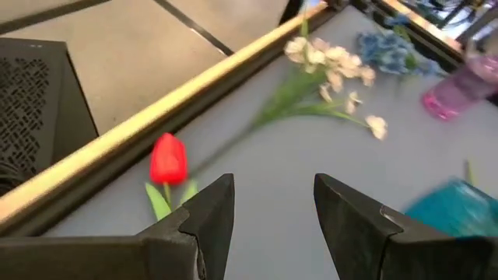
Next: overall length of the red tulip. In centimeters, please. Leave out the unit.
4.9
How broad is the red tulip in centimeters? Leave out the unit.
3.1
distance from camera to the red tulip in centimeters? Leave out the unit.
22.8
